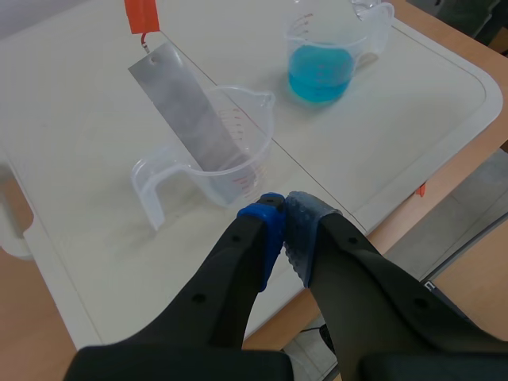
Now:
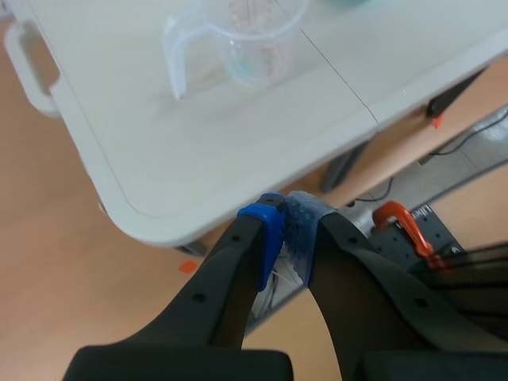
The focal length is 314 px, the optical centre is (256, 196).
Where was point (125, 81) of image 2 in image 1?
[101, 215]
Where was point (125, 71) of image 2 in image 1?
[100, 205]
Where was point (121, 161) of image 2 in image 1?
[100, 308]
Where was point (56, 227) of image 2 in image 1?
[38, 358]
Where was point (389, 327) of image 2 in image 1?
on the gripper
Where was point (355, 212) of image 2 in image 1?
hidden
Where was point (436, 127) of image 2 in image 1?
[421, 195]
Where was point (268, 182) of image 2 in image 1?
[261, 313]
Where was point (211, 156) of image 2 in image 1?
hidden
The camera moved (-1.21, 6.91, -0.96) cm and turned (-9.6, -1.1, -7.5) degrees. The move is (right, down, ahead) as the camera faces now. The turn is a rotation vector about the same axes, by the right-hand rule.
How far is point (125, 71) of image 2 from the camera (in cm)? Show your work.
Same point in image 1: (100, 205)
Lens distortion: small
With the camera's turn undone = (100, 205) rotated by (9.6, 1.1, 7.5) degrees = (109, 132)
Disparity in y = 132 - 71 = 61 px
Pixels from centre = 132 - 196 = -64 px
Depth = (focal length × move down - pixels from centre × move ahead) / disparity = (314 × 6.91 - (-64) × (-0.96)) / 61 = (2169.74 - 61.44) / 61 = 2108.3 / 61 = 34.6 cm
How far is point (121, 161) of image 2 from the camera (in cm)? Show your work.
Same point in image 1: (100, 308)
Lens distortion: small
With the camera's turn undone = (100, 308) rotated by (9.6, 1.1, 7.5) degrees = (104, 231)
Disparity in y = 231 - 161 = 70 px
Pixels from centre = 231 - 196 = 35 px
Depth = (focal length × move down - pixels from centre × move ahead) / disparity = (314 × 6.91 - 35 × (-0.96)) / 70 = (2169.74 - (-33.6)) / 70 = 2203.34 / 70 = 31.5 cm
